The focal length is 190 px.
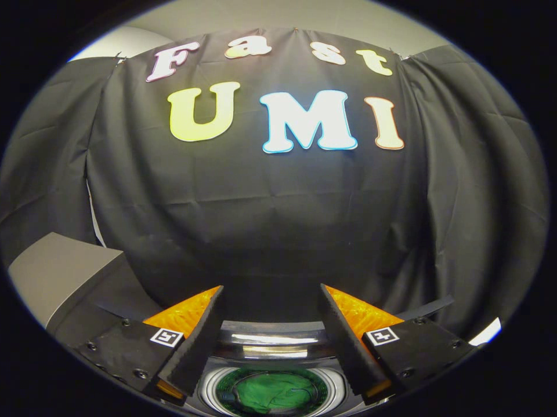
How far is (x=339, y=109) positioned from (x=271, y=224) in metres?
0.596

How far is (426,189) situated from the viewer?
1.963 ft

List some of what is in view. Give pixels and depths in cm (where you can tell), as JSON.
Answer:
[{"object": "pale plastic collar", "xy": [210, 386]}, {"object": "crumpled green cloth", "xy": [274, 392]}, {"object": "small square marker tag", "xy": [166, 337], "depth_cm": 5.6}, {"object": "small top-loading washing machine", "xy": [270, 353]}, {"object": "plain grey box-shaped block", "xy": [55, 272]}]

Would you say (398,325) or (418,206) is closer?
(398,325)

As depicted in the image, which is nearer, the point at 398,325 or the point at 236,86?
the point at 398,325

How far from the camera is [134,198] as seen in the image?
684 mm

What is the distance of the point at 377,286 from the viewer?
85.2cm

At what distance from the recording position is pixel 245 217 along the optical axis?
2.359ft

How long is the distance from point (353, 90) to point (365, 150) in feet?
1.088

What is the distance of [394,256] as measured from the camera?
80.2cm

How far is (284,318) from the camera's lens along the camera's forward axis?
0.842 meters

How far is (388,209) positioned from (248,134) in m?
0.681

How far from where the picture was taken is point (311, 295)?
806 millimetres

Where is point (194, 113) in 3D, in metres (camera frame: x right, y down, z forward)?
(-0.354, -0.467, 0.654)

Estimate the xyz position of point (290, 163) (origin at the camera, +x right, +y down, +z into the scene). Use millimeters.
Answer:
(44, -192, 679)

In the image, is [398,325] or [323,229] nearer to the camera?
[398,325]

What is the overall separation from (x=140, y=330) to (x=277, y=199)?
662 millimetres

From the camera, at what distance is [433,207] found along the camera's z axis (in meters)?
0.558
